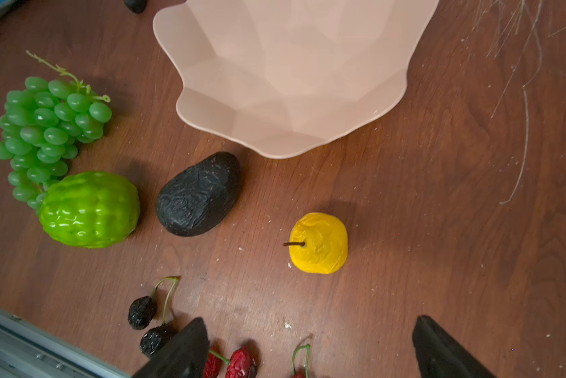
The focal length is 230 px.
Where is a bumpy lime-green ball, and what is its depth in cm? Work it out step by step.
Pixel: (89, 210)
Opposite edges: (84, 247), (94, 171)
Span in the image = √((94 - 84)² + (247 - 171)²) = 77 px
Physical span ≈ 7.1 cm
Depth = focal length × physical span / span in the image = 230 × 7.1 / 77 = 21.2 cm
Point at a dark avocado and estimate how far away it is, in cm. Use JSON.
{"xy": [199, 194], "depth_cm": 20.7}
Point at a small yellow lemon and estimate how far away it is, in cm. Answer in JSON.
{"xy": [320, 243], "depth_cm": 18.4}
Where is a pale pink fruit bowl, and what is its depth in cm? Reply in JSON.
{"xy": [297, 105], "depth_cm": 24.7}
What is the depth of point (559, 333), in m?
0.198
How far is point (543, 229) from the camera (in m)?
0.210
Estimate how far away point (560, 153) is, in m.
0.215
